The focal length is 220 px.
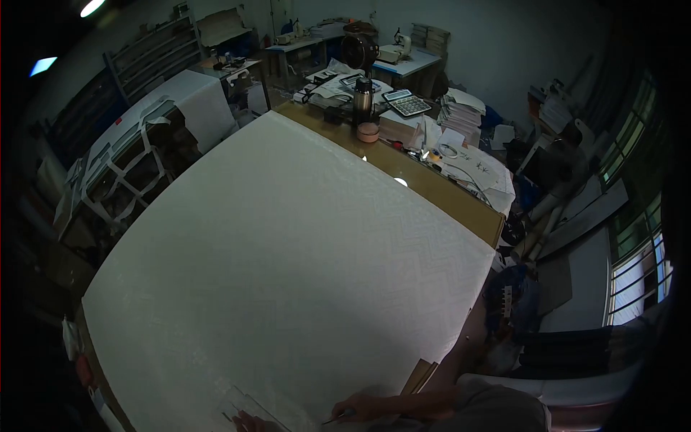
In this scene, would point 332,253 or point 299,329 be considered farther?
point 332,253

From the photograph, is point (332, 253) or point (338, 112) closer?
point (332, 253)

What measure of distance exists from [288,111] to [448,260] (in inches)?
40.72

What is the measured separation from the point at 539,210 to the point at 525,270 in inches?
25.36

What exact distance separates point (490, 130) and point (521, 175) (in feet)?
3.133

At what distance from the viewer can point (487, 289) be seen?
135.9 cm

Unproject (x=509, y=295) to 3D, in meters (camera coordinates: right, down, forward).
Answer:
(1.229, 0.627, 1.189)

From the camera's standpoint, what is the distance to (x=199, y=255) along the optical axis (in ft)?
1.888

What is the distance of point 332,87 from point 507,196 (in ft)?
3.230

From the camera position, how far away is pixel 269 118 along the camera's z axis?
975mm

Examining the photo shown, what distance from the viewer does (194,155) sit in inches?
64.68

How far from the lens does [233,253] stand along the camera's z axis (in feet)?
1.950

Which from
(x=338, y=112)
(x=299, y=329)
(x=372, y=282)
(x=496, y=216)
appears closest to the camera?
(x=299, y=329)

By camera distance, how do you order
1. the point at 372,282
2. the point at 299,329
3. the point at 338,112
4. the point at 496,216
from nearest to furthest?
the point at 299,329, the point at 372,282, the point at 496,216, the point at 338,112

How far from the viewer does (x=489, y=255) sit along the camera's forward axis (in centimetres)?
61.3

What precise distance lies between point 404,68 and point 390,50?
335 mm

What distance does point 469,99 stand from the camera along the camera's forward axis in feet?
4.424

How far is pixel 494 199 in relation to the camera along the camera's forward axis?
29.95 inches

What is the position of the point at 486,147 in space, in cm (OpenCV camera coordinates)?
(153.5, -67.1, 191.9)

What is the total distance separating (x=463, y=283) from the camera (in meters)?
0.565

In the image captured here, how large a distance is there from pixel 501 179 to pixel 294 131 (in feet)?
3.155

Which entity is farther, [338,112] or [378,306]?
[338,112]

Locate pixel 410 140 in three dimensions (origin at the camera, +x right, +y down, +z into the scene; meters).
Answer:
(0.289, -0.299, 0.876)
